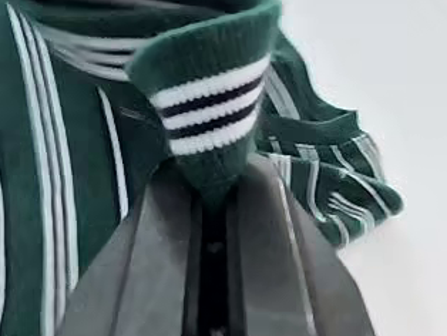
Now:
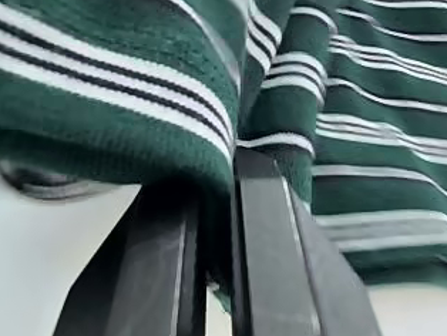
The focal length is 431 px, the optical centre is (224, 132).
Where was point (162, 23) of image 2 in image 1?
moved
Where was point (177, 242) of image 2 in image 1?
on the gripper
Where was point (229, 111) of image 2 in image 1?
moved
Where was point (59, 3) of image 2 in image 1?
moved
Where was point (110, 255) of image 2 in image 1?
on the gripper
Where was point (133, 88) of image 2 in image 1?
moved
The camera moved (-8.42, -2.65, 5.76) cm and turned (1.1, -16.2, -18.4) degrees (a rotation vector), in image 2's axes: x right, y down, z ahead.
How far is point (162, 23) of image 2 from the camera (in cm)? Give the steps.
In image 1: it moved, so can't triangulate
Depth by eye ≈ 8.8 cm
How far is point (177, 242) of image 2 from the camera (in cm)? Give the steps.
In image 1: it moves with the camera, so can't triangulate
Depth by eye ≈ 6.5 cm
